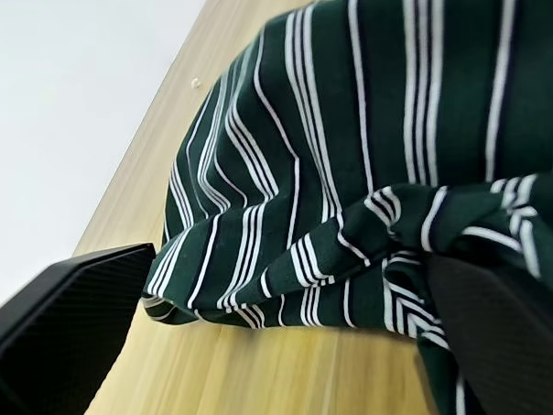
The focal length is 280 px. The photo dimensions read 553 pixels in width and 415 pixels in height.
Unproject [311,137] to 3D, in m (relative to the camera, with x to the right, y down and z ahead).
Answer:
(0.014, -0.028, 0.114)

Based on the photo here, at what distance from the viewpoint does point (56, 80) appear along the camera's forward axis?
1.834 ft

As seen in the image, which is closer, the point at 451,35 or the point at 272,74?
the point at 451,35

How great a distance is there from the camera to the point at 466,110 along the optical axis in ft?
0.269

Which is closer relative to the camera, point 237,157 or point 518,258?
point 518,258

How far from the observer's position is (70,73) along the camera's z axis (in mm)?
570

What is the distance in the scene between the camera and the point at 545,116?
2.89 inches

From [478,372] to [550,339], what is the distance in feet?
0.073

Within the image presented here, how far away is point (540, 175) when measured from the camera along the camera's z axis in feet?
0.243

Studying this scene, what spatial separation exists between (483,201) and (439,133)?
0.029 m

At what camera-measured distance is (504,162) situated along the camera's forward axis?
80 millimetres

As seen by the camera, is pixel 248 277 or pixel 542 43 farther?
pixel 248 277

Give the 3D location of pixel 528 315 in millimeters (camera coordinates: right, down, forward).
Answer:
(46, 20, 49)

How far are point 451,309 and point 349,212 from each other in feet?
0.127

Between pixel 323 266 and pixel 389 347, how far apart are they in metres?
0.038

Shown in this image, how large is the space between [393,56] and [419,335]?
84 mm

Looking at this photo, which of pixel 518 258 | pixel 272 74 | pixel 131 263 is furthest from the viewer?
pixel 272 74

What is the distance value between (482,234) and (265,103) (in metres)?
0.088

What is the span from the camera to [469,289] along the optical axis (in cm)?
6.4

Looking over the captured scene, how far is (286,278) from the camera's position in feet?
0.345

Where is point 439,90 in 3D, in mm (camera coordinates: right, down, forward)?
(49, -35, 85)

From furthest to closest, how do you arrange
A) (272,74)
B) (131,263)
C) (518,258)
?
(272,74)
(131,263)
(518,258)

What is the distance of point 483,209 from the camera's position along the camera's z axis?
0.066 meters
